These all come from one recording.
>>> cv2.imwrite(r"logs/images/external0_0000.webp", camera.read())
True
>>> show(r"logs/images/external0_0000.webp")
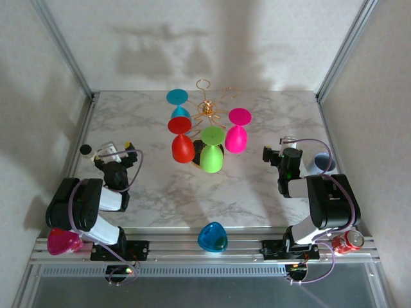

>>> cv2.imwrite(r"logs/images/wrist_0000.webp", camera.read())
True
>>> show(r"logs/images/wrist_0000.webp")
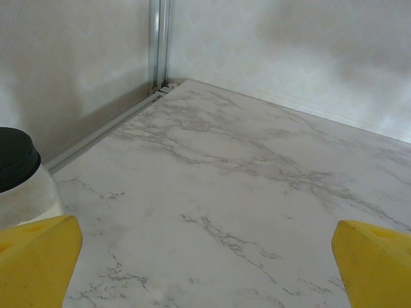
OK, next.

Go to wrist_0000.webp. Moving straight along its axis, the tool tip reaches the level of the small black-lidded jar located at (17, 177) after 0.036 m.
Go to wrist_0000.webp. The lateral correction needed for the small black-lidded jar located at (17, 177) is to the left.
